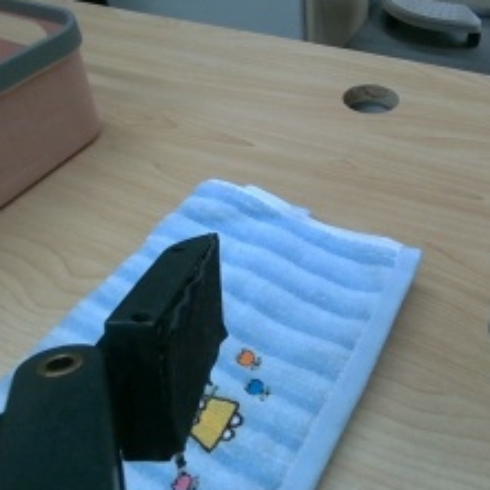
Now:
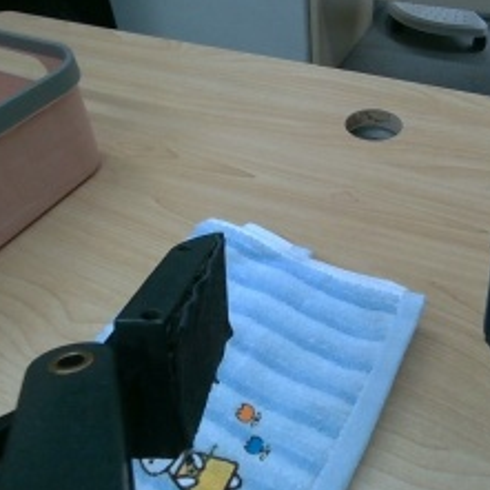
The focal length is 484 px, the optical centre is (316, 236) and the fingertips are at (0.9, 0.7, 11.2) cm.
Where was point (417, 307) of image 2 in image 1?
[414, 260]
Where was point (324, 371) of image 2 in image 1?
[323, 320]
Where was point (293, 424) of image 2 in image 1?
[293, 368]
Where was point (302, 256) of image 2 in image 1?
[301, 214]
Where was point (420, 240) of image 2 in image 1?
[416, 204]
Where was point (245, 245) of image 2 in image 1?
[244, 203]
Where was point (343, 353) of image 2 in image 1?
[341, 304]
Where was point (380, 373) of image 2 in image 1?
[377, 321]
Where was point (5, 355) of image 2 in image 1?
[6, 307]
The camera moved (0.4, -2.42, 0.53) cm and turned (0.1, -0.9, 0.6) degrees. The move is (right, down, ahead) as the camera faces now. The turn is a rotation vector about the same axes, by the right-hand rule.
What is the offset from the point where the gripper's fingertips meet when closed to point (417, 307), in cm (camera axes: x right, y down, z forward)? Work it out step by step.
In image 1: (414, 260)
Lens distortion: small
Without the rotation = (414, 260) rotated by (-0.1, 0.9, -0.6) degrees = (422, 260)
Shift in y = 260 − 307 = -47 px
Pixels from centre = 260 − 236 = 24 px
Depth = (focal length × move down − pixels from centre × move ahead) / shift = (484 × (-2.42) − 24 × 0.53) / (-47) = (-1171.28 − 12.72) / (-47) = -1184 / (-47) = 25.2 cm
Right of the camera = (x − centre x) × depth / focal length = (417 − 316) × 25.2 / 484 = 5.3 cm
Down from the camera = (y − centre y) × depth / focal length = (307 − 236) × 25.2 / 484 = 3.7 cm
Offset = (right, down, depth) − fingertips = (5.3, 3.7, 25.2) − (0.9, 0.7, 11.2) = (4.4, 3.0, 14.0) cm
Between the fingers? no
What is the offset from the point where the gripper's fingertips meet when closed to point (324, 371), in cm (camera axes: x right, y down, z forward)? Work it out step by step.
In image 1: (323, 320)
Lens distortion: small
Without the rotation = (323, 320) rotated by (-0.1, 0.9, -0.6) degrees = (331, 321)
Shift in y = 321 − 371 = -50 px
Pixels from centre = 321 − 236 = 85 px
Depth = (focal length × move down − pixels from centre × move ahead) / shift = (484 × (-2.42) − 85 × 0.53) / (-50) = (-1171.28 − 45.05) / (-50) = -1216.33 / (-50) = 24.3 cm
Right of the camera = (x − centre x) × depth / focal length = (324 − 316) × 24.3 / 484 = 0.4 cm
Down from the camera = (y − centre y) × depth / focal length = (371 − 236) × 24.3 / 484 = 6.8 cm
Offset = (right, down, depth) − fingertips = (0.4, 6.8, 24.3) − (0.9, 0.7, 11.2) = (-0.5, 6.1, 13.1) cm
Between the fingers? no
